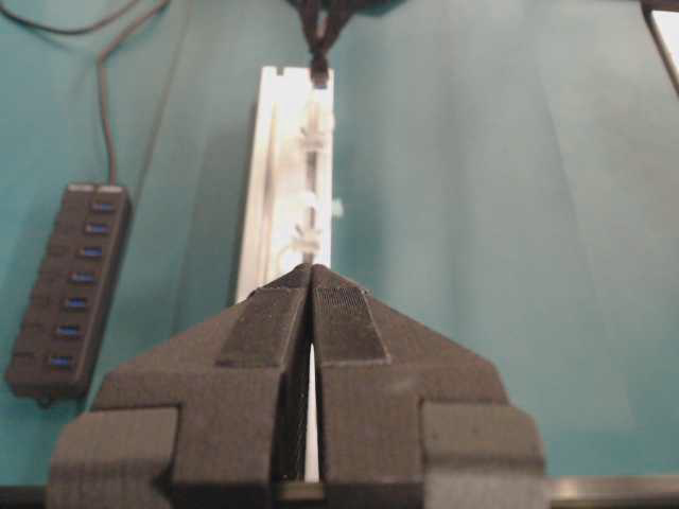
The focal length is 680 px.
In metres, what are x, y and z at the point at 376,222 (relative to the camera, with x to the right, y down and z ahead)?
(0.038, -0.022, 0.512)

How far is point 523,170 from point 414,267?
14.2 centimetres

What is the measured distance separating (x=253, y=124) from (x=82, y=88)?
0.521ft

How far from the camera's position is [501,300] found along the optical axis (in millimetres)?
472

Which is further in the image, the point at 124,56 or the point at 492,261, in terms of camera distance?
the point at 124,56

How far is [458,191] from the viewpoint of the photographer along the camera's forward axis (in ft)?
1.76

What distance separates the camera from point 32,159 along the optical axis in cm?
53.9

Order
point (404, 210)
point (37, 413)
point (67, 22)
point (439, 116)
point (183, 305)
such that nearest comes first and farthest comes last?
point (37, 413), point (183, 305), point (404, 210), point (439, 116), point (67, 22)

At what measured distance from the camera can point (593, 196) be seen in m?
0.54

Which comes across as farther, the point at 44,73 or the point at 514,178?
the point at 44,73

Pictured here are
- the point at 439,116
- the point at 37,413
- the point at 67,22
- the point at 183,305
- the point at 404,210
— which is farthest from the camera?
the point at 67,22

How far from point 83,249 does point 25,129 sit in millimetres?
161

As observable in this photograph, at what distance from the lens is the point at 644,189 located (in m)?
0.55

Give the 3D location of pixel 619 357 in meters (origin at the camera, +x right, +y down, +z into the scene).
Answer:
(0.195, 0.071, 0.447)

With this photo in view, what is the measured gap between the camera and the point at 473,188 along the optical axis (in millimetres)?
538

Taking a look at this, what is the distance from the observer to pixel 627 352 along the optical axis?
0.45m

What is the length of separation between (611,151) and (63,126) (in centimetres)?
46.3

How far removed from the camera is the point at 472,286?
1.570ft

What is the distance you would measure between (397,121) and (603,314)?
0.767 feet

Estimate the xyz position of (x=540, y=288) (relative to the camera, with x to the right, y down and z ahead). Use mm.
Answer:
(152, 27, 480)

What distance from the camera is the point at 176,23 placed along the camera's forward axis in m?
0.66

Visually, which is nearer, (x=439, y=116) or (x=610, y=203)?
(x=610, y=203)

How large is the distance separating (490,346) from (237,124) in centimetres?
28.0
